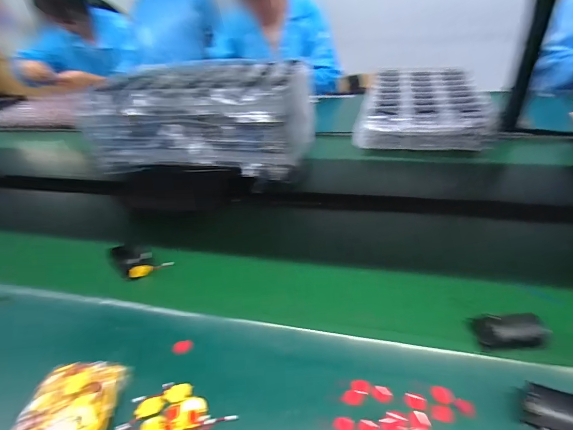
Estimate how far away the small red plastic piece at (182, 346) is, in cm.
45.8
